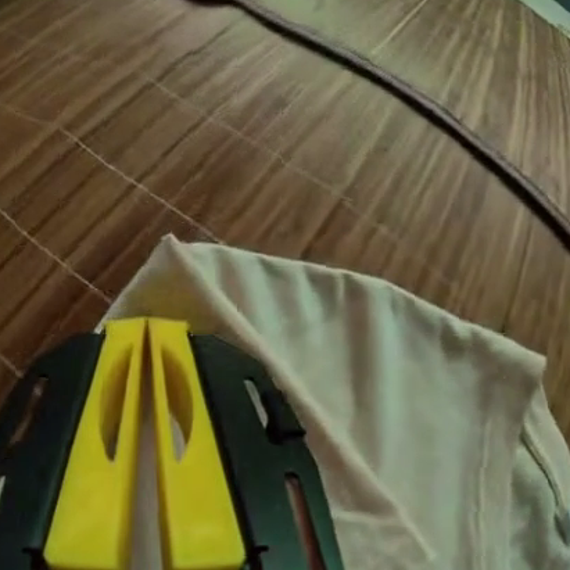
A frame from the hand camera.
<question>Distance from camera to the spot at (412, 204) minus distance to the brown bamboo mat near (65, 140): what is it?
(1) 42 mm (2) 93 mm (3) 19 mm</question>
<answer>1</answer>
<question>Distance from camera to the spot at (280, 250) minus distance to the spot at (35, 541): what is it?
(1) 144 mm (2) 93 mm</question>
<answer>1</answer>
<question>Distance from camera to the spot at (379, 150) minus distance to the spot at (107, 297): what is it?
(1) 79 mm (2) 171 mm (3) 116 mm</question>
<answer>1</answer>
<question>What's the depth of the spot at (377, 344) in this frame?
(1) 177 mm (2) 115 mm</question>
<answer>1</answer>
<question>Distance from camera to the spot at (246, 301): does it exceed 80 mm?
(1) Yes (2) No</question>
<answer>1</answer>
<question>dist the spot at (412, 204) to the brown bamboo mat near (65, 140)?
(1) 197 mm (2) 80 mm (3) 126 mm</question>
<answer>1</answer>
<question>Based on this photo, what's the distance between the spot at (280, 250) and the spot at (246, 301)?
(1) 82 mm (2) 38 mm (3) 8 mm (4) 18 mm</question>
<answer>2</answer>
